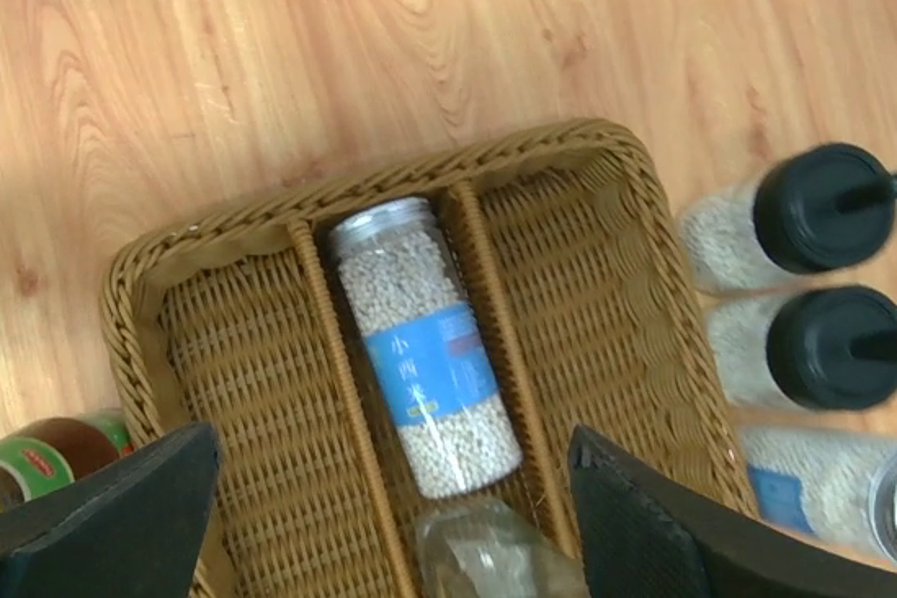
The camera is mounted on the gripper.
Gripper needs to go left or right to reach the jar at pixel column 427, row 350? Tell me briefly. Easy: right.
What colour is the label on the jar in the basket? The label is blue.
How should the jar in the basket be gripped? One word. Gently
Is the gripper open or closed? The gripper is open.
